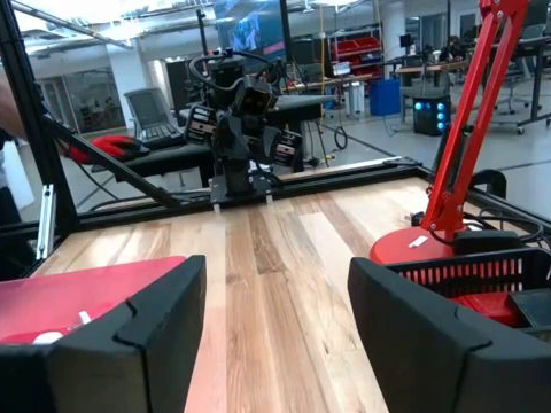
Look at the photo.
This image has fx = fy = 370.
Going 10 centimeters along the direction the fingers point: short of the black basket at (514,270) still?
Options: Yes | No

Yes

Should the TCP slide left or right to align with the black basket?
Options: right | left

right

